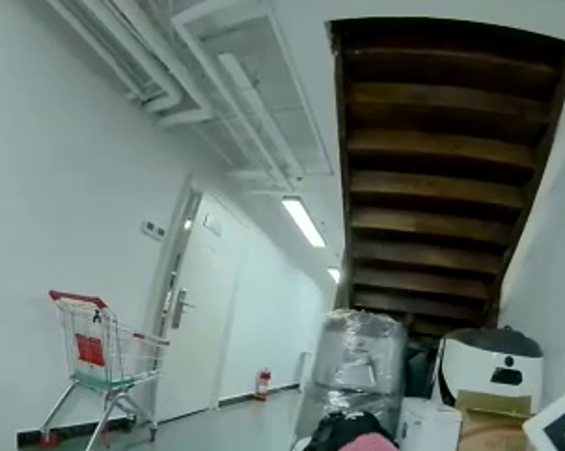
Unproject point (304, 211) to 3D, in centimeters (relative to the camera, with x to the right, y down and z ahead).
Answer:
(23.2, -15.2, 308.3)

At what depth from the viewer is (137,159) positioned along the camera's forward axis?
6.754 feet

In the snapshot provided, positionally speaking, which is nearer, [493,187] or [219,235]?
[493,187]

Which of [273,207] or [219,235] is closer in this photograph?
[219,235]

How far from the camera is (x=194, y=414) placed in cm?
228.0

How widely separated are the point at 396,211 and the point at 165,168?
1766 millimetres

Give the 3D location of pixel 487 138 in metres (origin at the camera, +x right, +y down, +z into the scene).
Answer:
(1.172, -0.607, 1.469)

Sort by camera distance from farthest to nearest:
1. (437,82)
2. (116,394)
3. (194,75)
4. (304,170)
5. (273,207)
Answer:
(273,207), (304,170), (194,75), (437,82), (116,394)

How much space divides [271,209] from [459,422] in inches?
131.69

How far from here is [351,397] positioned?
116.3 centimetres

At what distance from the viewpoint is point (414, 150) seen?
1611 mm

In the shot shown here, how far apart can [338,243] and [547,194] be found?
2.757 metres

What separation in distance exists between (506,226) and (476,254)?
31.2 cm

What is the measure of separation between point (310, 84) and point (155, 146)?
47.30 inches

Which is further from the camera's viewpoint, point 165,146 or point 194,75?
point 165,146

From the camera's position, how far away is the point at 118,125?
190.4 cm

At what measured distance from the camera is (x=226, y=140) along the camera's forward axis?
8.888ft

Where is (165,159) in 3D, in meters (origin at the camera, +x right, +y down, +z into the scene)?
(-0.907, -0.534, 2.291)

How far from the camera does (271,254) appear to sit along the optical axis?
3875mm

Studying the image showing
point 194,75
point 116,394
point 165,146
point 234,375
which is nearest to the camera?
point 116,394

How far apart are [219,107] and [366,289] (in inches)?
74.13

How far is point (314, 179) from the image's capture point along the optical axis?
9.795 feet

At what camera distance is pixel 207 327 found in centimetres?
263.4
